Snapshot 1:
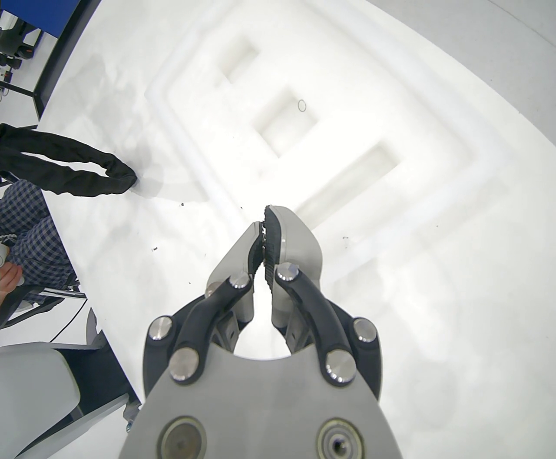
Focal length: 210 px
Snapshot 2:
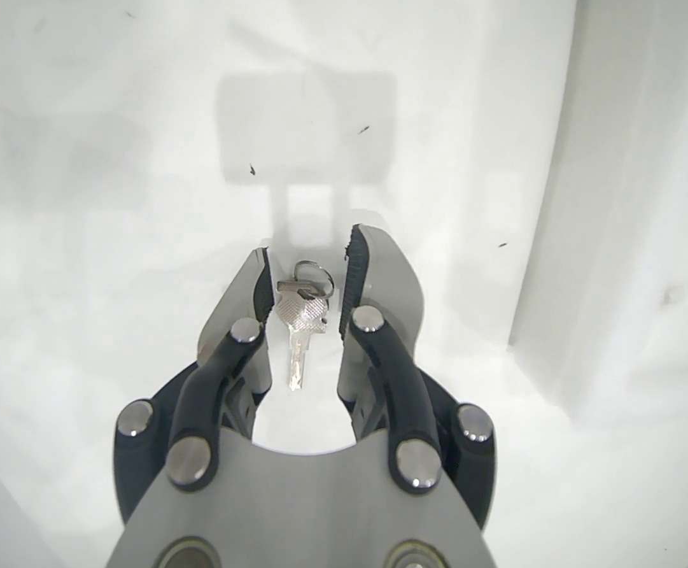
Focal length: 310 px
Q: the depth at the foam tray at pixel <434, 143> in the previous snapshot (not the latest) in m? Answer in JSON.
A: {"answer_m": 0.149}
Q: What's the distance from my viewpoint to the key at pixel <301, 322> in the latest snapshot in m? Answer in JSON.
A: {"answer_m": 0.134}
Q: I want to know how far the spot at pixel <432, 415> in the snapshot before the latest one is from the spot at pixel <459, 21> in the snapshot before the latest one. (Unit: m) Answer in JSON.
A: {"answer_m": 0.362}
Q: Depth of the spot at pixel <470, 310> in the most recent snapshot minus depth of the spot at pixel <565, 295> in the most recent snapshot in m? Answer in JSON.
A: {"answer_m": 0.032}
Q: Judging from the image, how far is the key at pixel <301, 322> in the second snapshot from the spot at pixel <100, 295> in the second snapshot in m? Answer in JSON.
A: {"answer_m": 0.103}
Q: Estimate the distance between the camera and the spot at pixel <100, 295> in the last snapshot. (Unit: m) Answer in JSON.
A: {"answer_m": 0.139}
